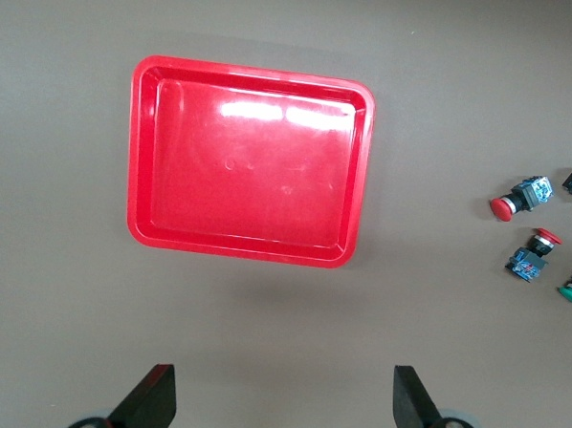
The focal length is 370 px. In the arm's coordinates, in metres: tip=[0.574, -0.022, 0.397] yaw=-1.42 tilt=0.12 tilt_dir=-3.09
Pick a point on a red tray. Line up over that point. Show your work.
Red tray: pixel (250, 157)
Where the gripper would land: (305, 218)
Gap right in the picture ≈ -0.079 m
Gap up in the picture ≈ 0.092 m
Picture right, in the arm's axes = (cos(yaw), sin(yaw)) = (cos(-1.42), sin(-1.42)) = (0.150, -0.989)
Picture up, in the arm's axes = (-sin(yaw), cos(yaw)) = (0.989, 0.150)
Move = gap right * picture right + gap up * picture up = -0.079 * (0.150, -0.989) + 0.092 * (0.989, 0.150) = (0.079, 0.092) m
Goal = tip + move = (0.574, -0.022) + (0.079, 0.092) = (0.653, 0.070) m
Length of the move = sqrt(0.079^2 + 0.092^2) = 0.121 m
Lined up to begin with (within 0.02 m)? 0.121 >= 0.02, so no
